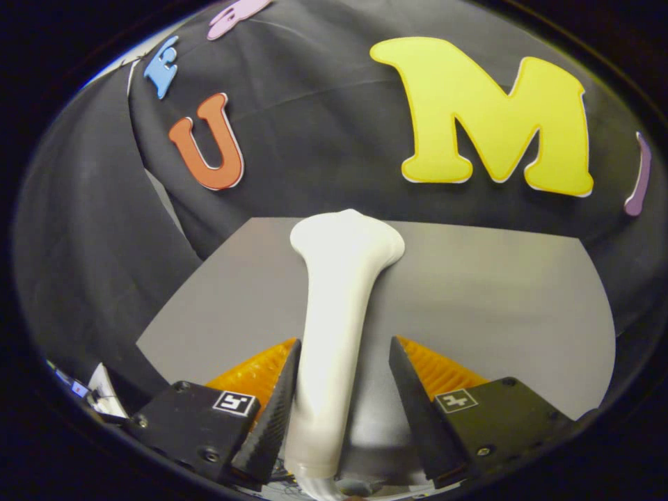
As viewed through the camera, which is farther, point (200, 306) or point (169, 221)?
point (169, 221)

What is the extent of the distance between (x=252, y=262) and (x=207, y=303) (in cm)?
8.3

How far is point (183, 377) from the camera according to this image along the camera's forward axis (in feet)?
0.46

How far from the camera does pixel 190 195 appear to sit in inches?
26.47

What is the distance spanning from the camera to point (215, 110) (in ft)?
1.24

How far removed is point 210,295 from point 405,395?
239mm

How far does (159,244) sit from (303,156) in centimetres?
68.8

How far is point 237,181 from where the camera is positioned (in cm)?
53.1

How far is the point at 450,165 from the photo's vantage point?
0.30m

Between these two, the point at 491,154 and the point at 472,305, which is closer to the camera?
the point at 472,305

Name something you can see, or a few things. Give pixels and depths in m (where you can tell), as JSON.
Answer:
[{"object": "black cloth wall", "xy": [327, 125], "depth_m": 0.333}, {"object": "grey tabletop", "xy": [508, 306], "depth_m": 0.138}, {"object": "white garment steamer", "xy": [341, 292]}]

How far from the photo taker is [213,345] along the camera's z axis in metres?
0.17

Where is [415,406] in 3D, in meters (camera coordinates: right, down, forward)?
(0.033, 0.077, 0.068)

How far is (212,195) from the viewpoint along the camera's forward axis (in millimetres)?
627

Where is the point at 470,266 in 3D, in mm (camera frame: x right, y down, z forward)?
(132, 18, 188)

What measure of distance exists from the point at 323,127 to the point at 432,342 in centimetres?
39.3

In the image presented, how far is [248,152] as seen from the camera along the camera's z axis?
1.456 ft

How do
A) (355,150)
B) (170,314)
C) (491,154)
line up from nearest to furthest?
(170,314), (491,154), (355,150)
